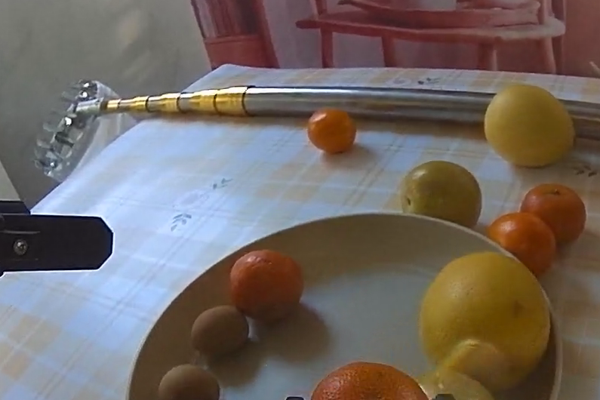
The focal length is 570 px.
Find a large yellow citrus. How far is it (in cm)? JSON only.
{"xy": [485, 313], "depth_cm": 20.8}
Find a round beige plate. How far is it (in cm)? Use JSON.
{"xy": [367, 265], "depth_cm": 31.0}
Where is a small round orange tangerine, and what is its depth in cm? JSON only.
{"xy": [330, 129], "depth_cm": 42.3}
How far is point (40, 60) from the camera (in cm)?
117.2
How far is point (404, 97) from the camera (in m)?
0.440
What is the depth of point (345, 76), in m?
0.580
